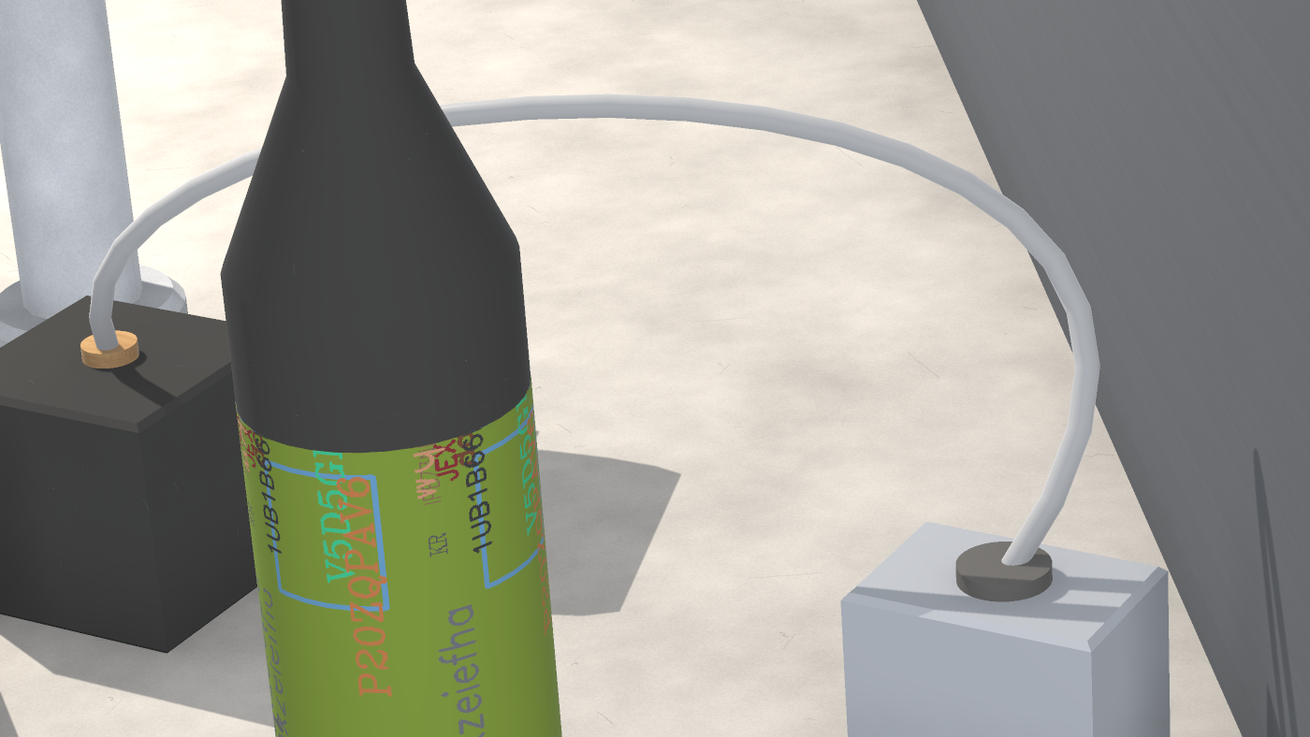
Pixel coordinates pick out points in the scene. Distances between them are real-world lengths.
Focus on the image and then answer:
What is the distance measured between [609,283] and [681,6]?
31.0 centimetres

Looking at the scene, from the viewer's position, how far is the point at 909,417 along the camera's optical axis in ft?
4.369

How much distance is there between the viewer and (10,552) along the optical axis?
122.6cm

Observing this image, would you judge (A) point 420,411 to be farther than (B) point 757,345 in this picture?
No

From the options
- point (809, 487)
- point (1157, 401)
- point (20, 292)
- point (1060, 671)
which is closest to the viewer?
point (1060, 671)

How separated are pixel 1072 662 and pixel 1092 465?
243 mm

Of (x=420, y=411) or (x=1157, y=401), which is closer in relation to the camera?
(x=420, y=411)

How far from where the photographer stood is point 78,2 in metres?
1.325

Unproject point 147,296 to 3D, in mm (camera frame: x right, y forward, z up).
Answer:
(-178, 1381, 25)

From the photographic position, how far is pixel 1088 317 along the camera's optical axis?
1080 millimetres

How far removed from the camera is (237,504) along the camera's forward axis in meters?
1.228

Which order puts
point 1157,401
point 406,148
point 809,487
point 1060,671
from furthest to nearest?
point 809,487
point 1157,401
point 1060,671
point 406,148

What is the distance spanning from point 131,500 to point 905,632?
25.5 cm

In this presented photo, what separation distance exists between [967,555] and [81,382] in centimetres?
29.2

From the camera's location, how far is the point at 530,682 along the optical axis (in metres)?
1.028

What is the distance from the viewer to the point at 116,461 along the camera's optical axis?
1.187 metres

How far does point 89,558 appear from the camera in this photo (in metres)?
1.210

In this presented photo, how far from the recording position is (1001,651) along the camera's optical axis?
1063 mm

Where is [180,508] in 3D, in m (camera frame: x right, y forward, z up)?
(-0.145, 1.202, -0.043)

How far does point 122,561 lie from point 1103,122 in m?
0.340

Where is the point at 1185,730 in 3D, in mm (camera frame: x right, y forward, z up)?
(151, 1128, -104)

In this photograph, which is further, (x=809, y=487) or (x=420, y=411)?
(x=809, y=487)

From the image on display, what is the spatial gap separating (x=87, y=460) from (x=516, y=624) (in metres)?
0.226
